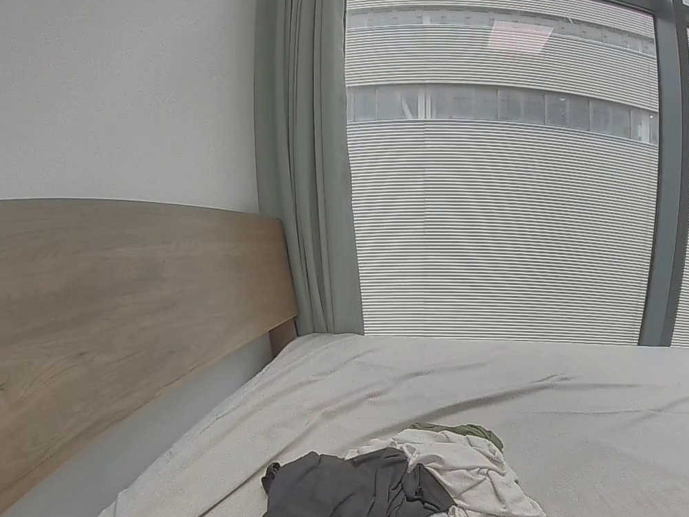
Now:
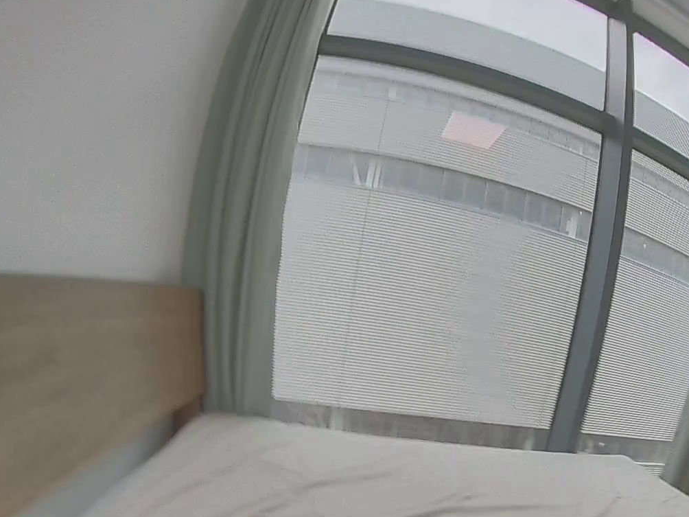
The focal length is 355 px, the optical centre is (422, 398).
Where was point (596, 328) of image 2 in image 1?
[678, 221]
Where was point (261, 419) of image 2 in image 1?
[354, 334]
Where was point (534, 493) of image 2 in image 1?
[630, 380]
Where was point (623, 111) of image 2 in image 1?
[671, 2]
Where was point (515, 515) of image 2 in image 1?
[611, 395]
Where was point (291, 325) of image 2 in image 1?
[372, 247]
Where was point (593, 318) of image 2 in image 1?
[673, 211]
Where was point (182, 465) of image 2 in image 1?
[286, 372]
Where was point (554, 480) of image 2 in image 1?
[649, 371]
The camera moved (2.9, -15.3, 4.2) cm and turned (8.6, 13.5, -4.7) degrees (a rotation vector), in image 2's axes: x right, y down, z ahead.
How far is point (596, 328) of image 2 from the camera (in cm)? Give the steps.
In image 1: (678, 221)
Lens distortion: too large to triangulate
Depth by eye ≈ 149.6 cm
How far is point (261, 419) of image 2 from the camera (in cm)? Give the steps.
In image 1: (354, 334)
Lens distortion: too large to triangulate
Depth by eye ≈ 125.5 cm
